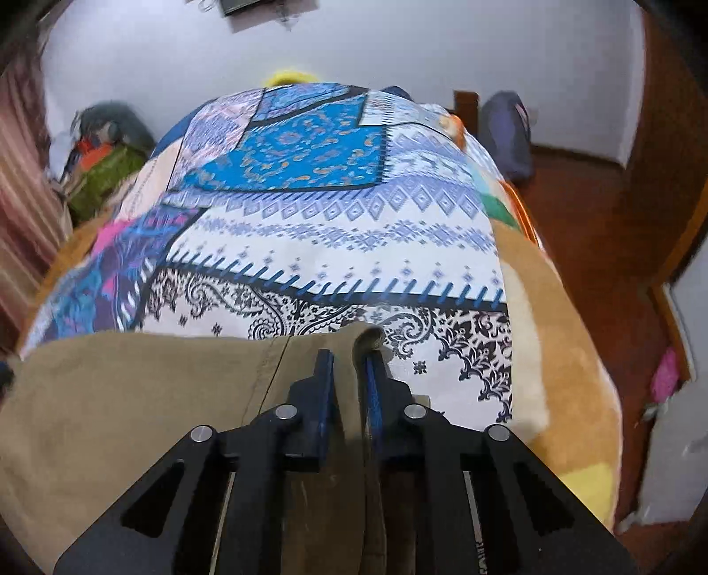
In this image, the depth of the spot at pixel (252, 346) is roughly 12.1 centimeters.
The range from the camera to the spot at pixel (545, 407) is 10.5 centimeters.
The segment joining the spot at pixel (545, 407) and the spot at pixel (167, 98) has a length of 182.2 centimeters.
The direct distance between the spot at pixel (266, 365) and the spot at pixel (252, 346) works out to 1.3 centimeters.
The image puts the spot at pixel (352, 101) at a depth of 35.0 centimeters.
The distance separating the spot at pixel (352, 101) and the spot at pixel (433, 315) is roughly 37.8 centimeters.
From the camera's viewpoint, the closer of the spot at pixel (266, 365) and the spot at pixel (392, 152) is the spot at pixel (266, 365).
